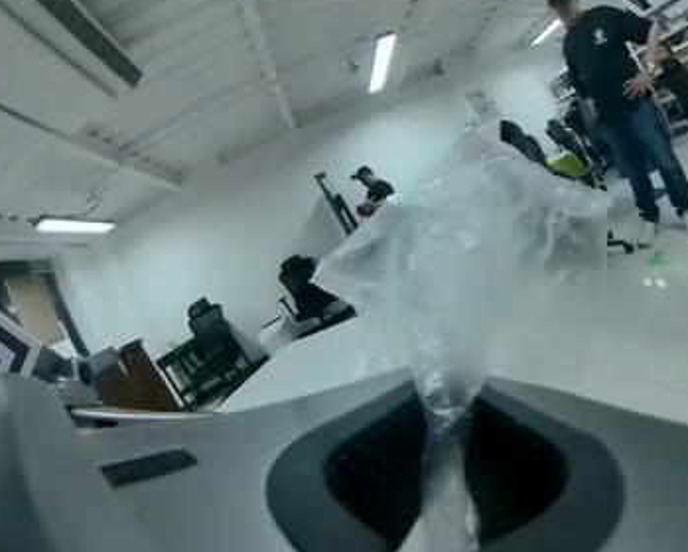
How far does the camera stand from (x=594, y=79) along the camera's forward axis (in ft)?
3.207

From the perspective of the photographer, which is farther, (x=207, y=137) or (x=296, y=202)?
(x=296, y=202)

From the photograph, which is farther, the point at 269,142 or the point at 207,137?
the point at 269,142

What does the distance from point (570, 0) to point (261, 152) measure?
4.055 meters

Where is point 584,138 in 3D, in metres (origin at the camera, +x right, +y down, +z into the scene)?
(2.968, -1.711, 2.654)

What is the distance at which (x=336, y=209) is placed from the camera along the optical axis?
126.54 inches

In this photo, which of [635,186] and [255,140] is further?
[255,140]

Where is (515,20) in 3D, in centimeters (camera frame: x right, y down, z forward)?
(227.9, -382.6, 289.9)

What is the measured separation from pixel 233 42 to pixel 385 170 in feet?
8.396

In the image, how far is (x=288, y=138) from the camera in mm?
4116

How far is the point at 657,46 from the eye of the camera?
0.623m

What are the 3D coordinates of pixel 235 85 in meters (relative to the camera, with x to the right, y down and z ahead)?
(-1.229, -1.844, 2.777)

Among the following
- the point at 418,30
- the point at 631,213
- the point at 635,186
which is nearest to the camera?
the point at 635,186

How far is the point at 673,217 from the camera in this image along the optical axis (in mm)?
1130

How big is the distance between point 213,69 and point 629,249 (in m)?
3.628

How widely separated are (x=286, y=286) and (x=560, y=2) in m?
4.107

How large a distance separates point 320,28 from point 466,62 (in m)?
2.808

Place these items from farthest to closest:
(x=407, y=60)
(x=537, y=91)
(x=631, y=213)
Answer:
1. (x=537, y=91)
2. (x=407, y=60)
3. (x=631, y=213)

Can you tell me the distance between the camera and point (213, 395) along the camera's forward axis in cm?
447.7

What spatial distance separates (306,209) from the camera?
13.839ft

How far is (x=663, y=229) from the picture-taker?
3.765 feet

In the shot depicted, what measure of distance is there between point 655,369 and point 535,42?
527.0cm

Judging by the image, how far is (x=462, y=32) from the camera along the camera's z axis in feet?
10.098
